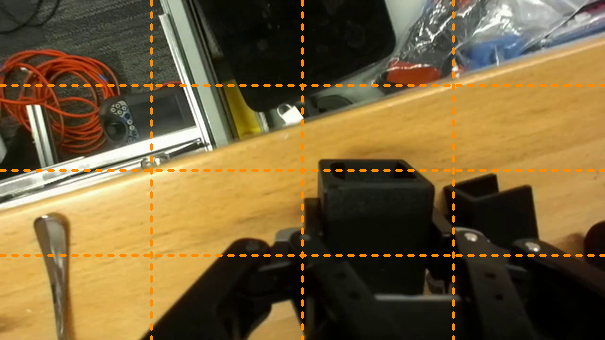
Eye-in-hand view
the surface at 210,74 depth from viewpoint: 29.4 cm
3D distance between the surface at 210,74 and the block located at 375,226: 21.7 cm
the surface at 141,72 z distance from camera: 109.9 cm
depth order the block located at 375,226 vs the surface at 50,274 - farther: The surface at 50,274
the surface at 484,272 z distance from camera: 9.8 cm
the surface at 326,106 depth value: 32.5 cm
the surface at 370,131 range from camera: 20.3 cm
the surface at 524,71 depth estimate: 19.9 cm
